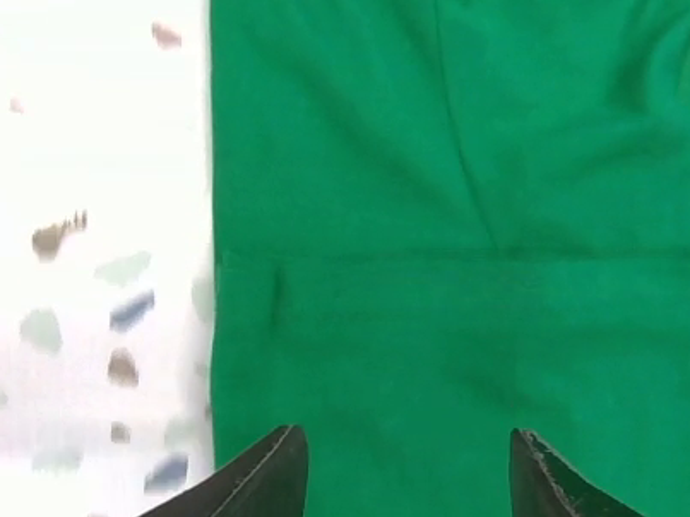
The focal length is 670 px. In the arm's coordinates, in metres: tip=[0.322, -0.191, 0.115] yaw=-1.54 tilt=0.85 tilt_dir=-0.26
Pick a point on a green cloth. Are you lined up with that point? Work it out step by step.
Green cloth: pixel (493, 124)
Going straight down, the gripper lands at: (327, 387)
Offset right in the image ≈ 0.064 m
Offset up in the image ≈ 0.102 m
Image right, in the arm's axes = (cos(yaw), sin(yaw)) = (cos(-1.54), sin(-1.54)) = (0.031, -1.000)
Image up, in the arm's axes = (-sin(yaw), cos(yaw)) = (1.000, 0.031)
Move = offset right * image right + offset up * image up = 0.064 * (0.031, -1.000) + 0.102 * (1.000, 0.031) = (0.104, -0.061) m
Goal = tip + move = (0.322, -0.191) + (0.104, -0.061) = (0.426, -0.252) m
Distance to move = sqrt(0.104^2 + (-0.061)^2) = 0.121 m
Lined up (within 0.02 m)? 0.121 >= 0.02, so no
